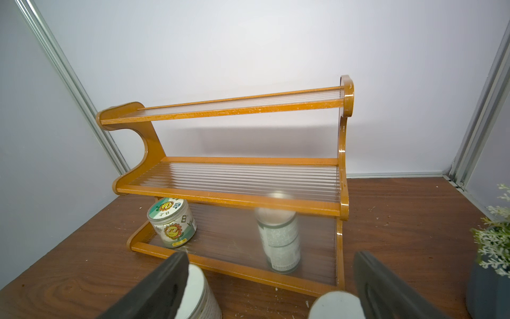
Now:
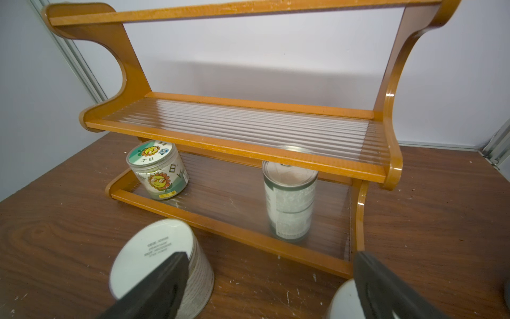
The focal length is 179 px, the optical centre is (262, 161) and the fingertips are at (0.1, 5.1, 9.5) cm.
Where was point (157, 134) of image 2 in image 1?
[173, 193]
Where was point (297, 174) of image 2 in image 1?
[281, 214]
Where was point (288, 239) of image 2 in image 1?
[282, 271]
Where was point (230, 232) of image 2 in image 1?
[234, 270]
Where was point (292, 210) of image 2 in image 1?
[280, 245]
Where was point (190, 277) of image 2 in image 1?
[202, 310]
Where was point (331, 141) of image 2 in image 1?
[305, 186]
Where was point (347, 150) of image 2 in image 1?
[316, 192]
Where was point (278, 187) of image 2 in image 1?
[267, 226]
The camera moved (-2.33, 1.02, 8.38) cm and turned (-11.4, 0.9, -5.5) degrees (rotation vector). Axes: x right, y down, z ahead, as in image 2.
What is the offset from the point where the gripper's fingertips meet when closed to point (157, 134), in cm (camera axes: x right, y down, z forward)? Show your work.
Same point in image 1: (173, 193)
Lens distortion: small, but non-square pixels can throw off triangulation
Estimated depth: about 27.3 cm
Right of the camera: about -16.1 cm
Down from the camera: about -3.9 cm
Offset = (right, down, depth) - fingertips = (-16.1, -3.9, 27.3) - (0.1, 5.1, 9.5) = (-16.2, -9.0, 17.8) cm
Is that point where the fingertips would close? no
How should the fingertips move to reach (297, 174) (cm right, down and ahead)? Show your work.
Same point in image 1: (281, 214)
Lens distortion: small
With the camera's turn undone = (281, 214) rotated by (11.4, -0.9, 5.5) degrees = (274, 178)
Parallax in x = 274 - 297 = -23 px
Pixels from centre = 274 - 262 = 12 px
Depth = (focal length * move right - pixels from centre * move ahead) / parallax = (179 * (-2.33) - 12 * 8.38) / (-23) = (-417.07 - 100.56) / (-23) = -517.63 / (-23) = 22.5 cm
Right of the camera = (x - centre x) * depth / focal length = (297 - 262) * 22.5 / 179 = 4.4 cm
Down from the camera = (y - centre y) * depth / focal length = (174 - 161) * 22.5 / 179 = 1.6 cm
Offset = (right, down, depth) - fingertips = (4.4, 1.6, 22.5) - (0.1, 5.1, 9.5) = (4.3, -3.5, 13.0) cm
Is that point where the fingertips would close? no
